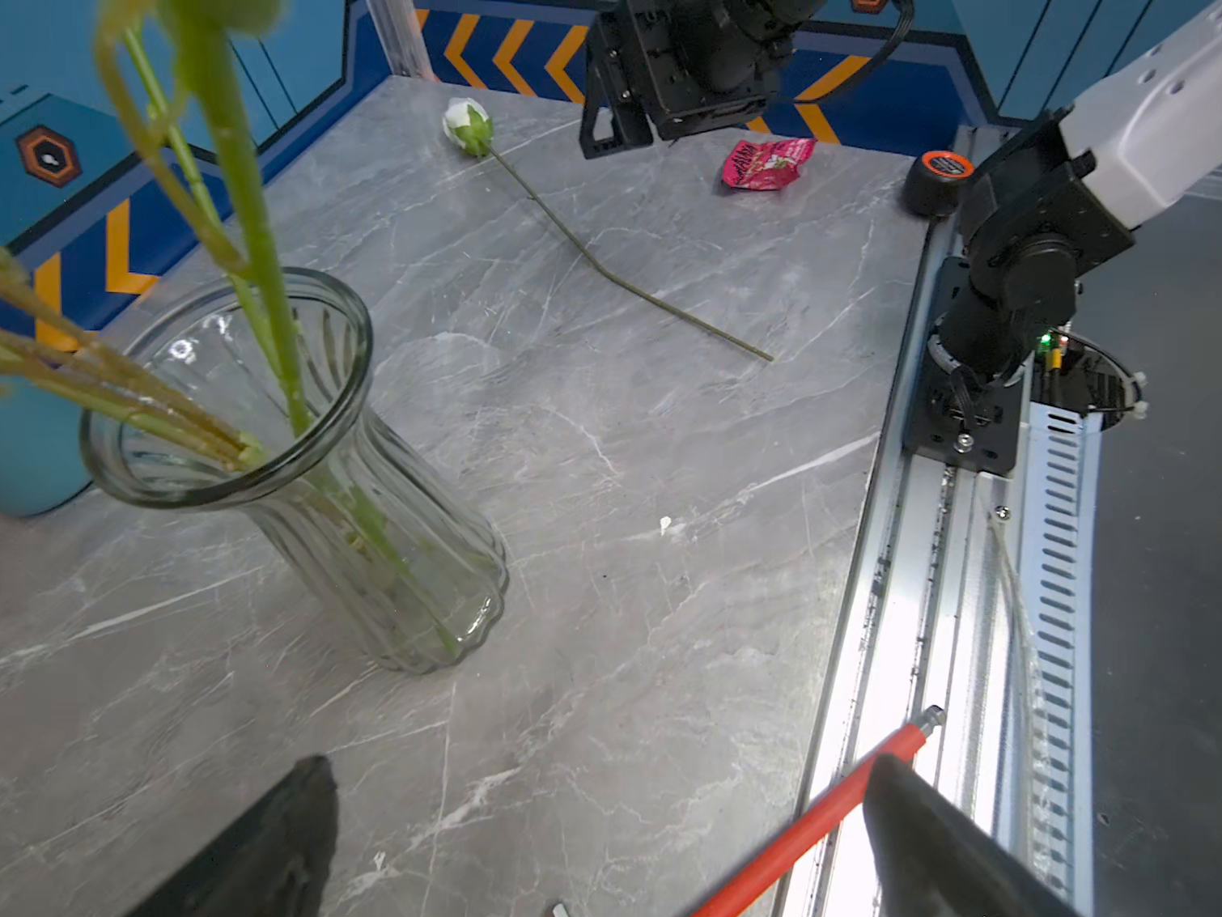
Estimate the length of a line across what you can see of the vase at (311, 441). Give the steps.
Real span ≈ 20.1 cm
Edges: (141, 335), (505, 563)
Span in the image = √((505 − 141)² + (563 − 335)²) = 430 px
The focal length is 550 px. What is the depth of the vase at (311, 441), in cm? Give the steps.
Depth = focal length × real span / span in the image = 550 × 20.1 / 430 = 25.7 cm
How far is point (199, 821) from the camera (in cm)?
31.6
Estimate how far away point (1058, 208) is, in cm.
29.8
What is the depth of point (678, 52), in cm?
31.1
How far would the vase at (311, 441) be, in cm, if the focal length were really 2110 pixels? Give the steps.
Depth = focal length × real span / span in the image = 2110 × 20.1 / 430 = 98.6 cm
